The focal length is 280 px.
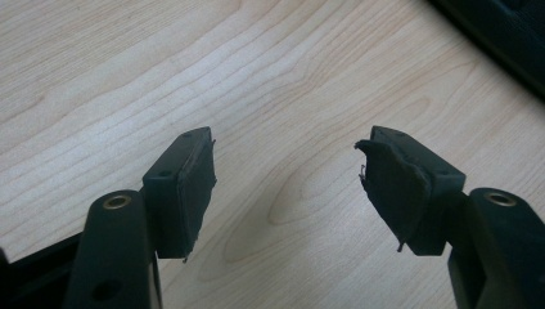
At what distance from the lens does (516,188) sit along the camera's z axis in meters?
0.167

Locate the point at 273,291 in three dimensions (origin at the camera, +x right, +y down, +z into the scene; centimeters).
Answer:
(0.0, 6.9, 14.0)

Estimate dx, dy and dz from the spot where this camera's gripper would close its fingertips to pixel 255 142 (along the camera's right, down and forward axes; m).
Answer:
(-0.015, -0.002, 0.050)

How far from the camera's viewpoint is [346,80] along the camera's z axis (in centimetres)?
17.3

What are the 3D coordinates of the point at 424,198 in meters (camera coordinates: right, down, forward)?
(0.042, 0.012, 0.076)

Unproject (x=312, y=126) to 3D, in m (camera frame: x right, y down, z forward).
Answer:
(0.024, -0.016, 0.164)

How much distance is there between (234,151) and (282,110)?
0.037 metres

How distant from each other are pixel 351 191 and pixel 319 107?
0.172ft

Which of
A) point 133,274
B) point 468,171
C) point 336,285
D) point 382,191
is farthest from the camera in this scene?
point 468,171

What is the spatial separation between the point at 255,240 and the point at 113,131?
0.096m

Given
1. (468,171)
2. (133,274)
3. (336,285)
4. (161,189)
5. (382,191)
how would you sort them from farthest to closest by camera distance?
(468,171) > (336,285) > (382,191) > (161,189) > (133,274)

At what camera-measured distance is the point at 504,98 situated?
0.182m

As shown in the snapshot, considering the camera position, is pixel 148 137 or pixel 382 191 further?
pixel 148 137

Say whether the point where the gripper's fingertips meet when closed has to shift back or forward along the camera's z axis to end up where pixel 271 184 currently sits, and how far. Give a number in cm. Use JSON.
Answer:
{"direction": "forward", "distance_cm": 4.5}

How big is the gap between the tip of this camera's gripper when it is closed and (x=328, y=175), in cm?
5.9

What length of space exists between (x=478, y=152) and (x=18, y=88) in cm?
26.9

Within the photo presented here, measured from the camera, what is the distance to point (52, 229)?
137 millimetres

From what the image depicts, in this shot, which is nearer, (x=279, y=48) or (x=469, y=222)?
(x=469, y=222)

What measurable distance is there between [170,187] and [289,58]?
0.414ft

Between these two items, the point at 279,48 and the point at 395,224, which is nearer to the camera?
the point at 395,224

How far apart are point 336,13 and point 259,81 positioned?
0.073 metres

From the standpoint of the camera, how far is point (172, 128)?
15.5 cm

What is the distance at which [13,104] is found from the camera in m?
0.149

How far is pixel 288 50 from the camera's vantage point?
17.5 cm

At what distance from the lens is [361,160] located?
0.531ft

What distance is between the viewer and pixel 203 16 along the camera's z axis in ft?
0.572

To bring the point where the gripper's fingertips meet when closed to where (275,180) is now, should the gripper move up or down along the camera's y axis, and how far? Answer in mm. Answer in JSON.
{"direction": "down", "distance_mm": 19}
